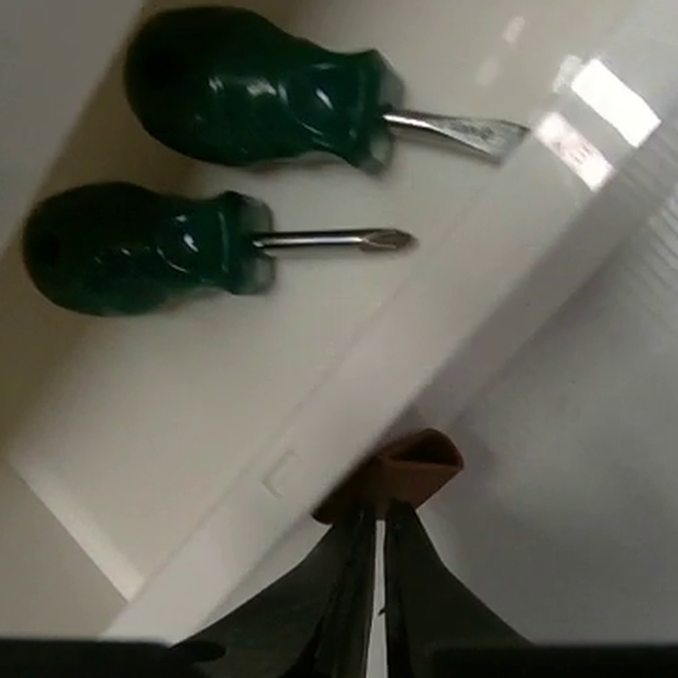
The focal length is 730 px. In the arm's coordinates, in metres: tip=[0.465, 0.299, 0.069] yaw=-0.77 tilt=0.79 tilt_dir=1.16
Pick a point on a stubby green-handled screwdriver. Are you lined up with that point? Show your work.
Stubby green-handled screwdriver: pixel (109, 249)
Going straight down, the gripper lands at: (450, 472)
Offset right in the picture ≈ -0.080 m
Offset up in the picture ≈ 0.056 m
Picture right, in the arm's axes = (cos(yaw), sin(yaw)) = (cos(-0.77), sin(-0.77)) = (0.718, -0.696)
Picture up, in the arm's axes = (-sin(yaw), cos(yaw)) = (0.696, 0.718)
Move = offset right × picture right + offset up × picture up = -0.080 × (0.718, -0.696) + 0.056 × (0.696, 0.718) = (-0.018, 0.096) m
New position = tip + move = (0.465, 0.299) + (-0.018, 0.096) = (0.447, 0.395) m
Distance to move = √((-0.018)² + 0.096²) = 0.098 m
Lined up (within 0.02 m)? 0.098 ≥ 0.02, so no
